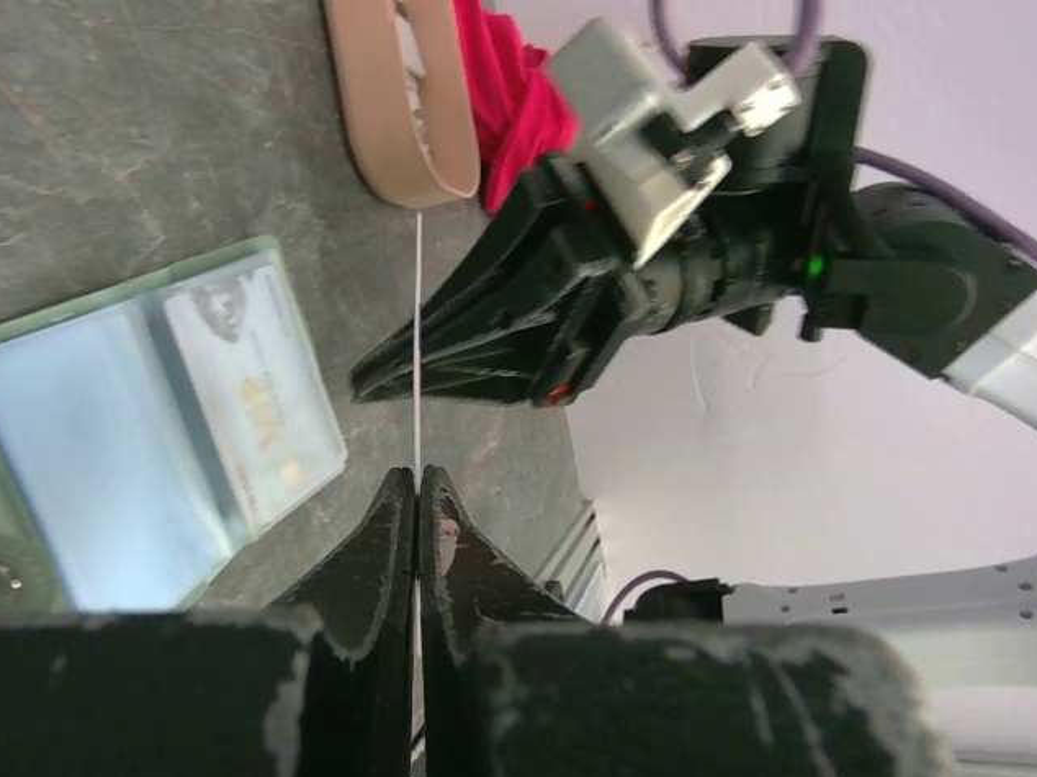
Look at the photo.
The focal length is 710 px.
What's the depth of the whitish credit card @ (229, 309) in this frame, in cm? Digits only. 25.2
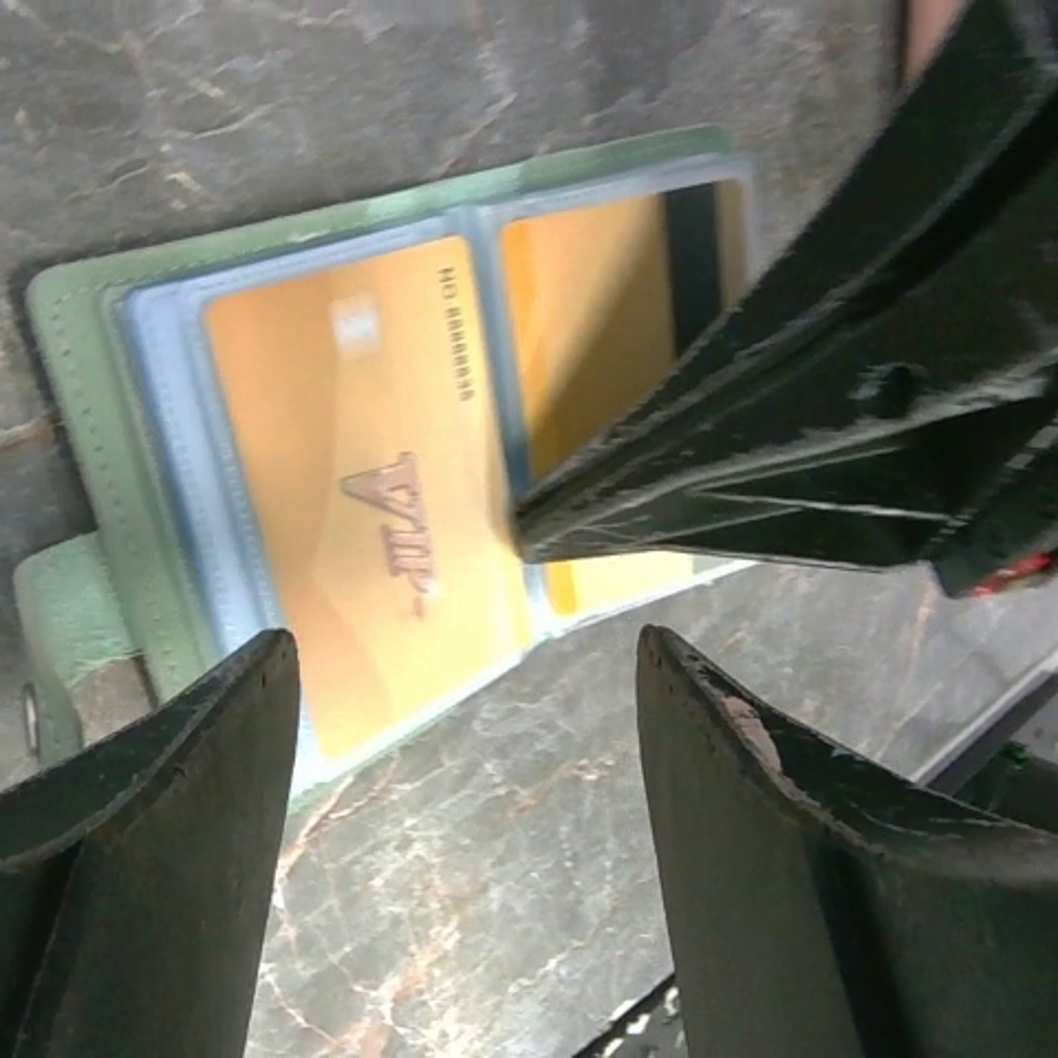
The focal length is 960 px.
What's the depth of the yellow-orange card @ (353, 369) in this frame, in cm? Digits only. 16.4
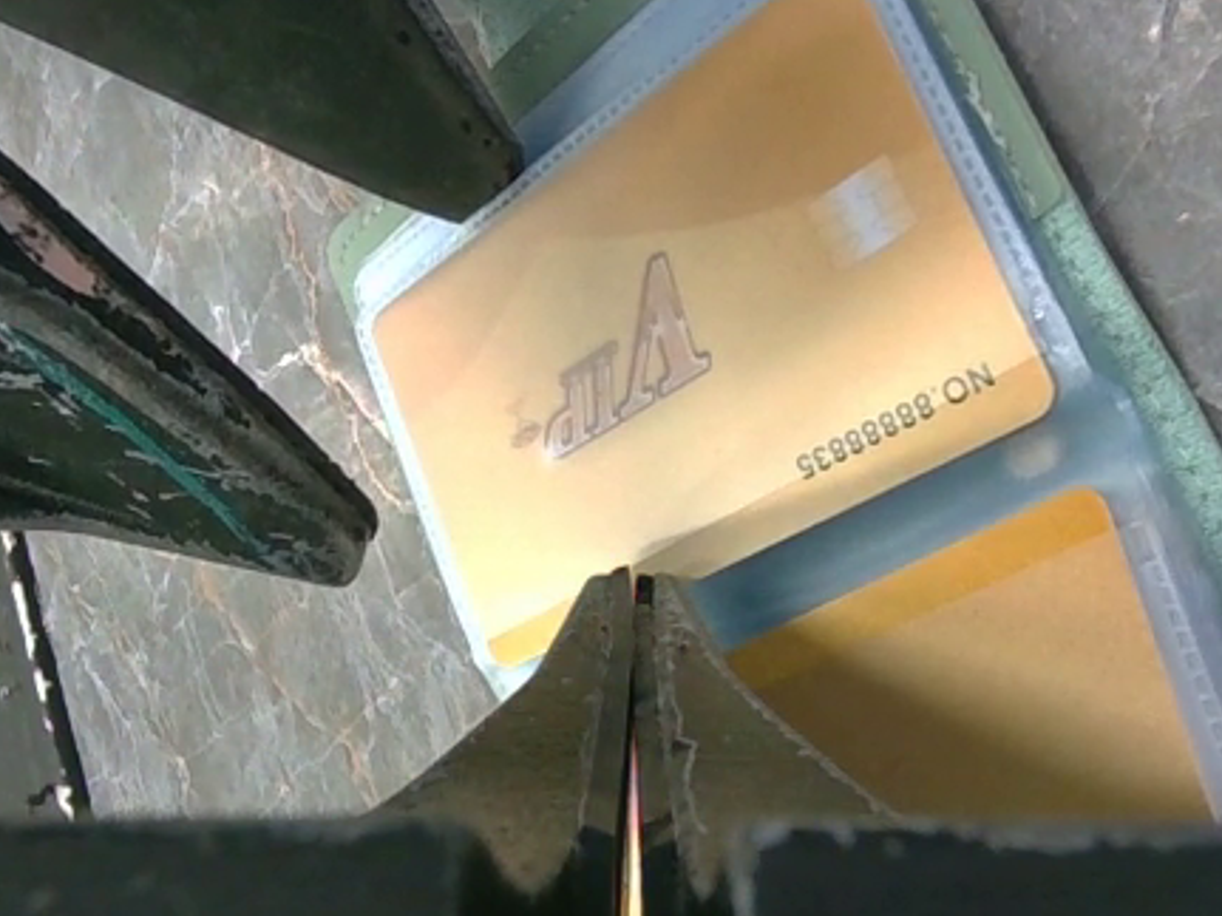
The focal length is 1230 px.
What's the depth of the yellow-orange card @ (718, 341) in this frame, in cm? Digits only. 14.2
